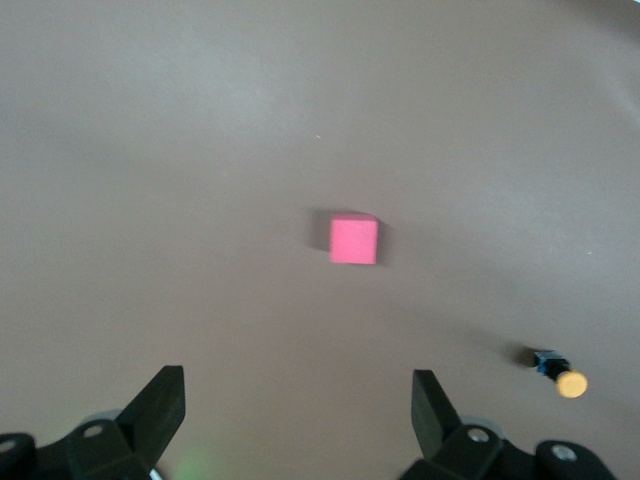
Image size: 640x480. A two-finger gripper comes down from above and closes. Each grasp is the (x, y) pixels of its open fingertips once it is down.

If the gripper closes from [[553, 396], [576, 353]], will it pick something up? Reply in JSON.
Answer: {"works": true}

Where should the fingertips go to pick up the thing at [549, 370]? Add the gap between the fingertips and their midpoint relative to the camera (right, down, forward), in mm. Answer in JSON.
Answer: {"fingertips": [[544, 385], [575, 359]], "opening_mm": 58, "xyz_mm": [344, 187, 558]}

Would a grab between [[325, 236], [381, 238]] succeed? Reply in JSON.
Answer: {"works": true}

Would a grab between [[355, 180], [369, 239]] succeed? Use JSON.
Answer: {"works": false, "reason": "finger_hits_object"}

